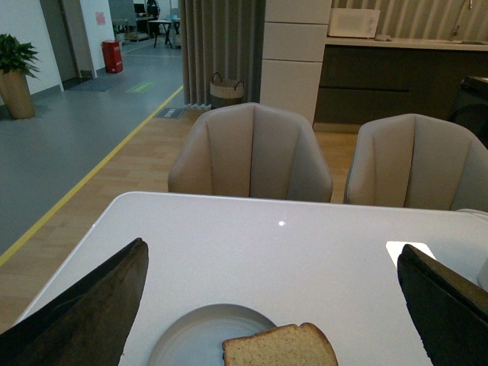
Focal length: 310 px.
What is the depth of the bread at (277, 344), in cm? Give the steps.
Real size ≈ 14.0 cm
Edge pixels: (223, 344), (329, 344)
Apparent size = 329 − 223 = 106 px
Depth = focal length × real size ÷ apparent size = 310 × 14.0 ÷ 106 = 40.9 cm
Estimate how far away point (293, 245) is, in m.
0.636
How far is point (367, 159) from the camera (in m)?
0.850
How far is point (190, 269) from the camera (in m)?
0.569
